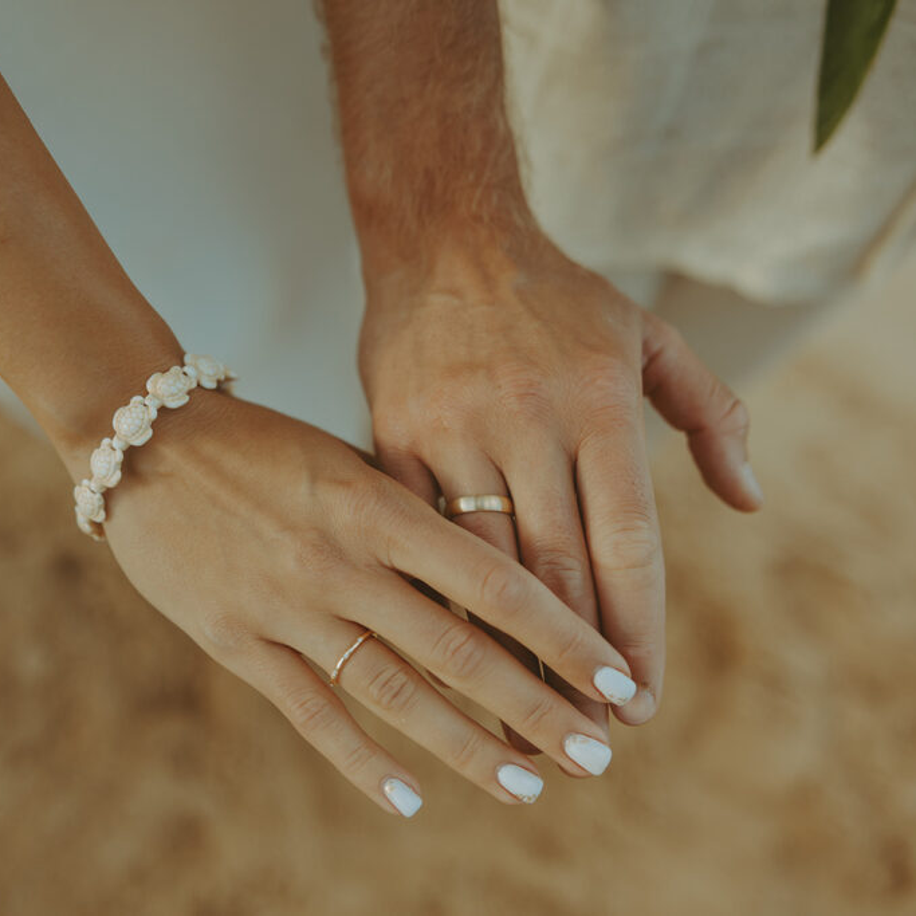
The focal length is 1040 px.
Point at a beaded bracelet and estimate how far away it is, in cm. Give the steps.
Pixel: (140, 432)
Edges: (77, 526), (201, 356)
Apparent size = sqrt((201 - 77)**2 + (526 - 356)**2) = 210 px
True size ~ 5.8 cm
Distance = focal length * true size / apparent size = 1040 * 5.8 / 210 = 28.7 cm
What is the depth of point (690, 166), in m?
0.420
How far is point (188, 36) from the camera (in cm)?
35.4
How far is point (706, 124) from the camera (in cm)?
40.5
